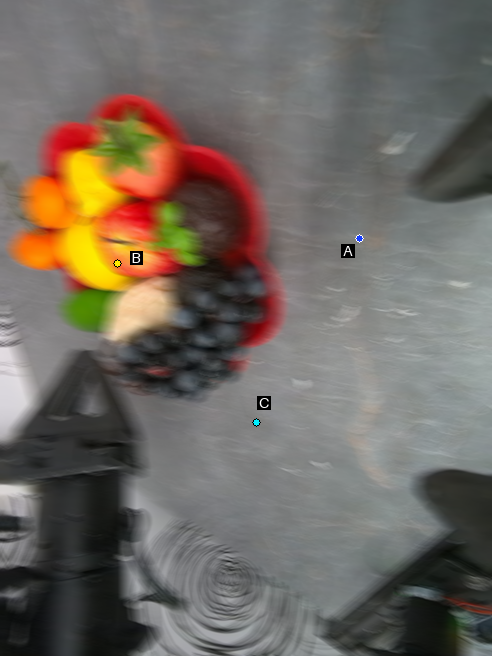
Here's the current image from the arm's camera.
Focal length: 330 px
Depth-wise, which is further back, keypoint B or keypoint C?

keypoint C

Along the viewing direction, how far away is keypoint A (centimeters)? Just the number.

25.2

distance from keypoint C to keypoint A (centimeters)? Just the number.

25.3

